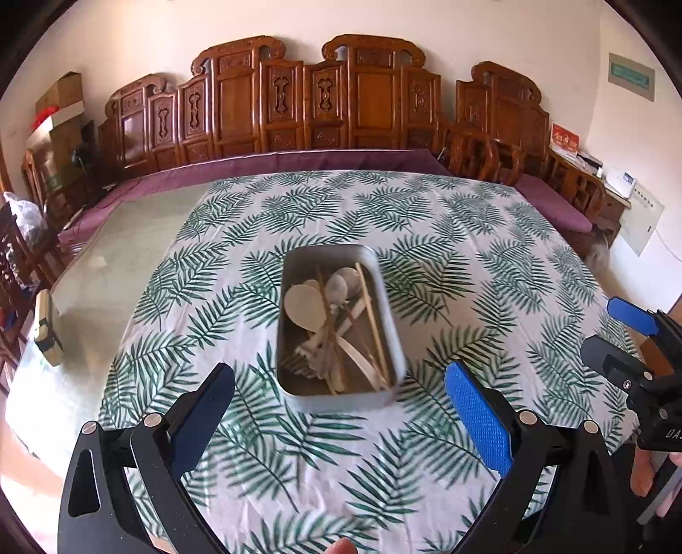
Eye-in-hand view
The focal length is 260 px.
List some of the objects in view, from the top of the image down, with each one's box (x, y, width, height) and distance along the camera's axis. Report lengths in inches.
carved wooden sofa: [99, 35, 450, 150]; 39.1 in
purple seat cushion: [59, 149, 392, 101]; 42.3 in
green leaf tablecloth: [100, 170, 536, 384]; 15.8 in
gray metal tray: [275, 244, 131, 169]; 8.9 in
wooden chopstick: [316, 267, 32, 123]; 12.0 in
wooden spoon: [284, 285, 42, 48]; 12.3 in

